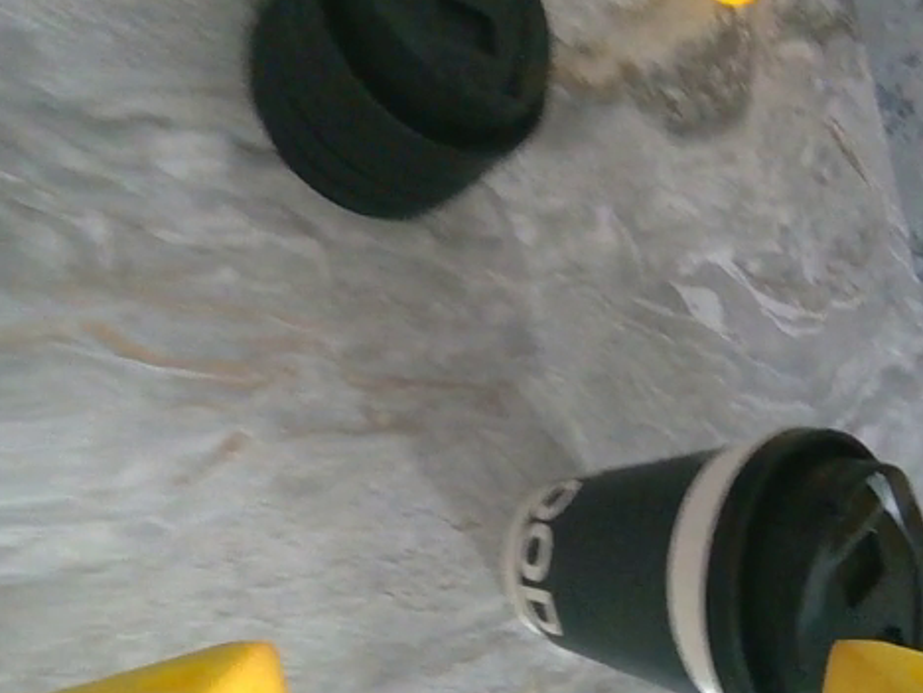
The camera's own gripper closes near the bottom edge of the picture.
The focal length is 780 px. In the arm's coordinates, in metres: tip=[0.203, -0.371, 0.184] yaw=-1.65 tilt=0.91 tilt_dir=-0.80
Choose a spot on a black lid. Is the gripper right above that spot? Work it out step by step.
Black lid: pixel (399, 38)
Going straight down, the gripper lands at: (176, 605)
Gap right in the picture ≈ 0.025 m
Gap up in the picture ≈ 0.150 m
Picture right, in the arm's axes = (cos(yaw), sin(yaw)) = (cos(-1.65), sin(-1.65)) = (-0.079, -0.997)
Picture up, in the arm's axes = (-sin(yaw), cos(yaw)) = (0.997, -0.079)
Move = gap right * picture right + gap up * picture up = 0.025 * (-0.079, -0.997) + 0.150 * (0.997, -0.079) = (0.148, -0.037) m
Target = tip + move = (0.203, -0.371) + (0.148, -0.037) = (0.351, -0.408) m
Distance to move = sqrt(0.148^2 + (-0.037)^2) = 0.153 m
Lined up (within 0.02 m)? 0.153 >= 0.02, so no
